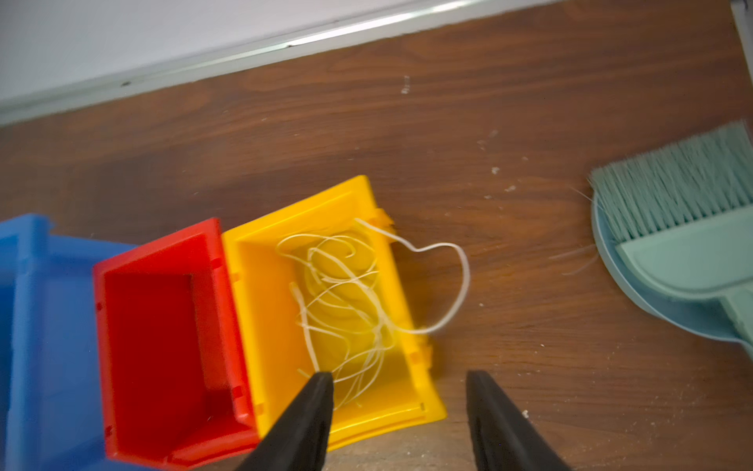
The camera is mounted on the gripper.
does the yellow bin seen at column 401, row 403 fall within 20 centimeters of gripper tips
Yes

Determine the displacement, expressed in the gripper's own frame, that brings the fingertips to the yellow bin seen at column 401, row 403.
Right 0.9 centimeters, then down 10.6 centimeters, then forward 6.3 centimeters

